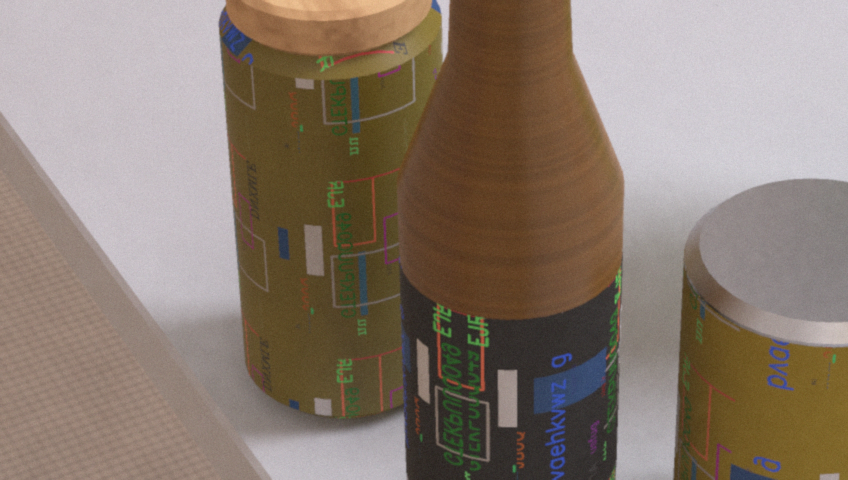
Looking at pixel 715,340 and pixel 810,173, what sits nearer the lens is pixel 715,340.
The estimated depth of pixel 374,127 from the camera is 751 millimetres.
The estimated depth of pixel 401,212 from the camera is 678 millimetres.
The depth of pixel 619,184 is 675 millimetres.
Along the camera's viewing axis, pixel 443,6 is 1022 millimetres out.
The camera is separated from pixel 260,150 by 762 millimetres.
